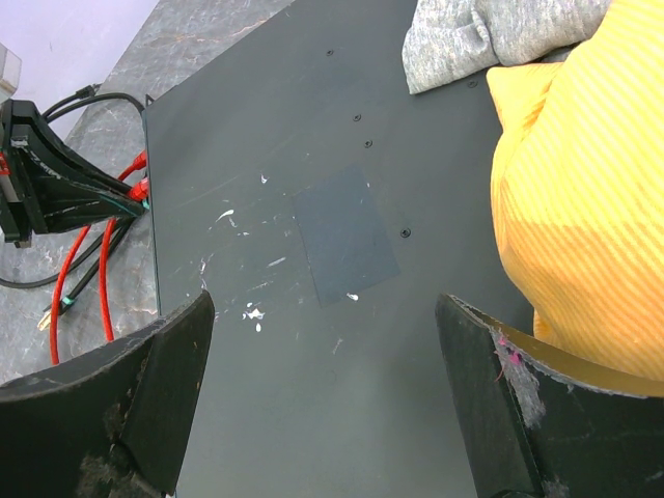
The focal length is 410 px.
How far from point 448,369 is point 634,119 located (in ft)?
0.294

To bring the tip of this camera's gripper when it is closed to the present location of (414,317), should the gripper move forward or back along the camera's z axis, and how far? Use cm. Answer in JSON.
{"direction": "forward", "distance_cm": 6.1}

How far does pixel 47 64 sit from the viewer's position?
545 mm

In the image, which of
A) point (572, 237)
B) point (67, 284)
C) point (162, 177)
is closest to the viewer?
point (572, 237)

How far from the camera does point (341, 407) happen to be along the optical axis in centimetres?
21.2

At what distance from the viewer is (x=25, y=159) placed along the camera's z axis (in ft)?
0.945

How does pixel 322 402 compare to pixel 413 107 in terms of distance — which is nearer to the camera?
pixel 322 402

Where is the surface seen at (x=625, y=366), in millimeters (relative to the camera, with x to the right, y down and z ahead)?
(81, 32, 110)

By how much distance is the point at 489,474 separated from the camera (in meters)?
0.103

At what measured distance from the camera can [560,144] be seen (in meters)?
0.118

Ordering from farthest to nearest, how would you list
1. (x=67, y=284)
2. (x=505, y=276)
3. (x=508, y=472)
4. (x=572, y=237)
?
(x=67, y=284) → (x=505, y=276) → (x=572, y=237) → (x=508, y=472)

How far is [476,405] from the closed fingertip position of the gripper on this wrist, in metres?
0.061

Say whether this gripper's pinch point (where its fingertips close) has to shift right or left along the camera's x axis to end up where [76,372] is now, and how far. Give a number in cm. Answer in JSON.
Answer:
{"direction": "left", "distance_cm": 4.9}

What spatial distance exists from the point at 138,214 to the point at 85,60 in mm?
345

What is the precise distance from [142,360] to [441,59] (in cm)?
22.2

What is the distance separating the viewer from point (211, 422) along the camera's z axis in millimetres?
244

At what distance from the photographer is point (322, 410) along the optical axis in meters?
0.216

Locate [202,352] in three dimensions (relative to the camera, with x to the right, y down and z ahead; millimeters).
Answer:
(-43, 35, 137)

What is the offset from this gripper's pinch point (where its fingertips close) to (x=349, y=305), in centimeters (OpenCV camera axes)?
(1.3, 1.0, 7.9)

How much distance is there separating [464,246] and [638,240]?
0.366 feet

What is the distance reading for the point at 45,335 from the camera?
41.8 cm

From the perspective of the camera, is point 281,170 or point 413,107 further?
point 281,170

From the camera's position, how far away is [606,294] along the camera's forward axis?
10.7 cm

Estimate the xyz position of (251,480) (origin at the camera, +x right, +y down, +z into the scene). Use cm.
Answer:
(-4.3, 12.7, 22.1)

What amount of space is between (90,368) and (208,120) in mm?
292

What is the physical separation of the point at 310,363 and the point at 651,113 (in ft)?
0.607

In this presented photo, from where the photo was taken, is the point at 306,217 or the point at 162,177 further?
the point at 162,177
